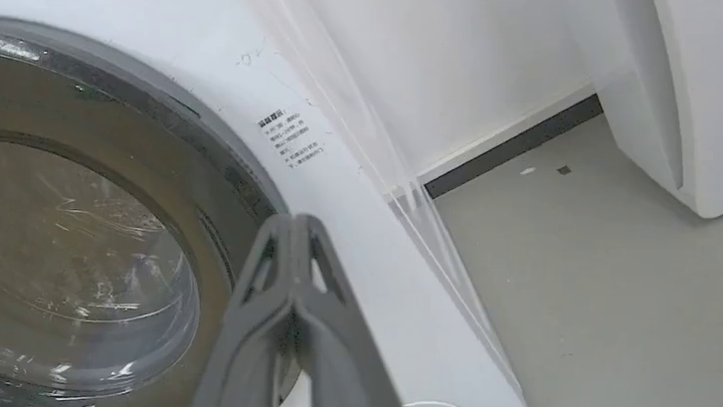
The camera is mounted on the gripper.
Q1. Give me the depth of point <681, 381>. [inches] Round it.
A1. 22 inches

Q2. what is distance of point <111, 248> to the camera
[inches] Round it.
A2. 18 inches

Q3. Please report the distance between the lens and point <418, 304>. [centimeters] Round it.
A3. 46 centimeters

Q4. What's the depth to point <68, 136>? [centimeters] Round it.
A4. 31 centimeters

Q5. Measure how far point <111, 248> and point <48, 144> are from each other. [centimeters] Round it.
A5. 16 centimeters

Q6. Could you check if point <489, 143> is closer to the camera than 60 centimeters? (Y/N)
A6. N

